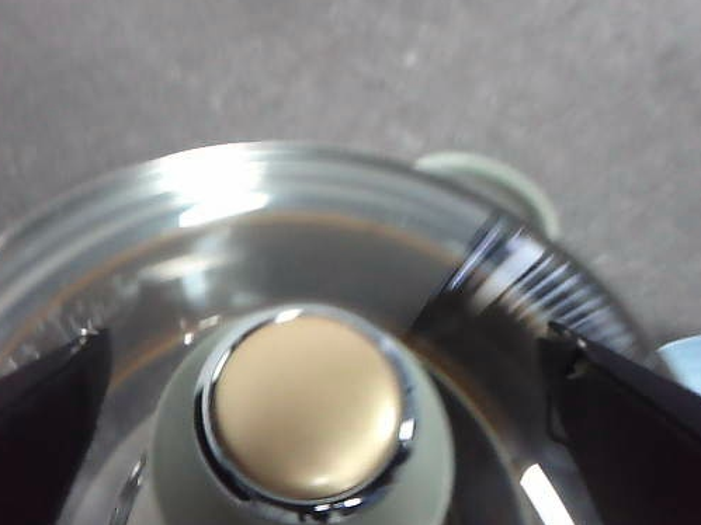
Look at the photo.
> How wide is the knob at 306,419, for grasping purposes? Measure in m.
0.039 m
